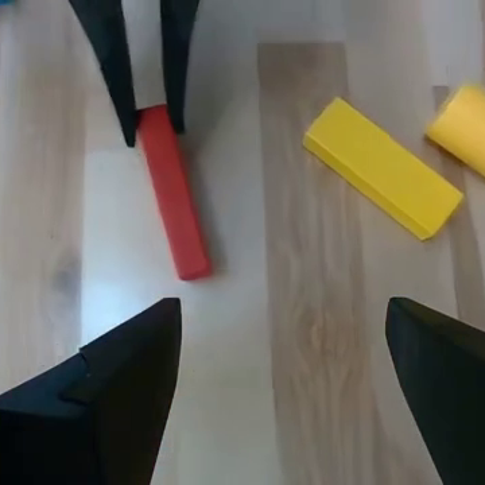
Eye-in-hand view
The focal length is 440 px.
(1) Looking at the image, does the red block at (159, 136) sit to the right of the end effector?
Solution: nope
(2) Figure out whether the yellow block at (356, 148) lies left or right of the hand. Use a full sentence.
Solution: With the gripper as reference, the yellow block at (356, 148) sits to the right.
(3) How far must you still advance to be level with the yellow block at (356, 148) in mm? Use a full sentence.
Solution: The along-axis distance from the fingertips to the yellow block at (356, 148) works out to 109mm.
(4) how far ahead of the gripper tips is the red block at (159, 136) along its axis
Report lengths in mm. Use a full sentence.
Solution: The fingertips would come level with the red block at (159, 136) after a forward move of 95mm.
